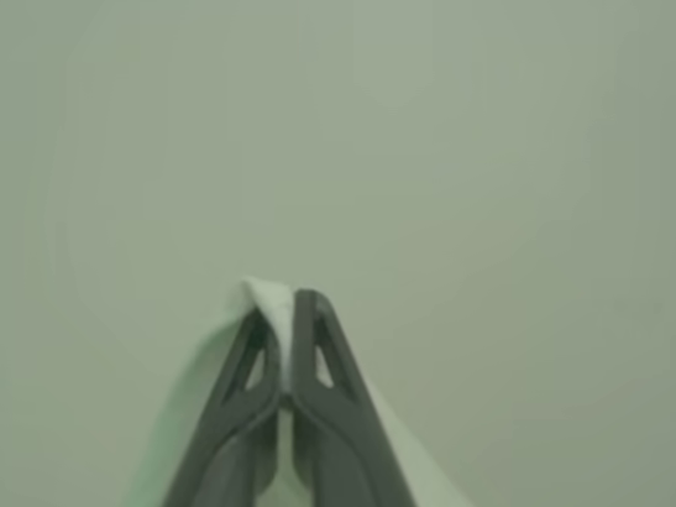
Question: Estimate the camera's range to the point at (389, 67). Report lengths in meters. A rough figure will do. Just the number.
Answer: 0.49

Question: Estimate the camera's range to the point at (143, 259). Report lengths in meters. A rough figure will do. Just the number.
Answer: 0.41

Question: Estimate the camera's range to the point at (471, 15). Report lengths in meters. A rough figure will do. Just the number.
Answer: 0.51

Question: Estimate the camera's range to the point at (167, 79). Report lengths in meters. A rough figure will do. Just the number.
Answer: 0.43

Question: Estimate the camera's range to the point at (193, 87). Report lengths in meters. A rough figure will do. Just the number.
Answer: 0.43

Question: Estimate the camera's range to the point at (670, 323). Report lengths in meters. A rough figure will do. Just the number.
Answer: 0.54

